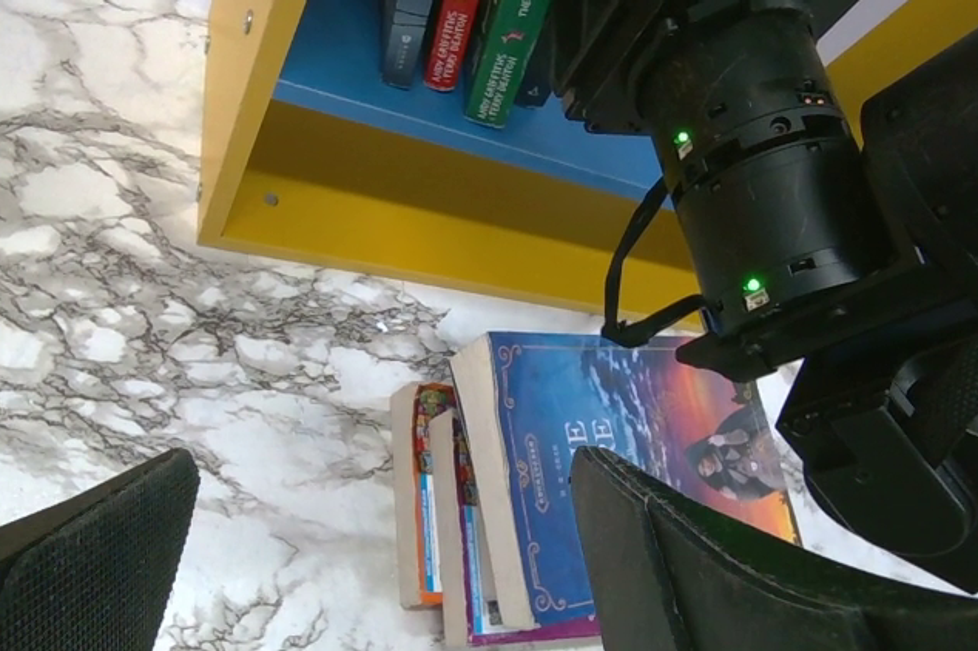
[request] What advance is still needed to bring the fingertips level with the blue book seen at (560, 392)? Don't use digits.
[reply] One hundred forty-one millimetres
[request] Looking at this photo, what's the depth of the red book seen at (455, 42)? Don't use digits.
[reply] Three hundred fifteen millimetres
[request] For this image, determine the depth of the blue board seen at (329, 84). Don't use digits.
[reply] Three hundred thirteen millimetres
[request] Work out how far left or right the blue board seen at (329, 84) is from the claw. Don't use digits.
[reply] Left: thirty-one millimetres
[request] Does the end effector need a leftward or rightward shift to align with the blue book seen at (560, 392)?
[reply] Right
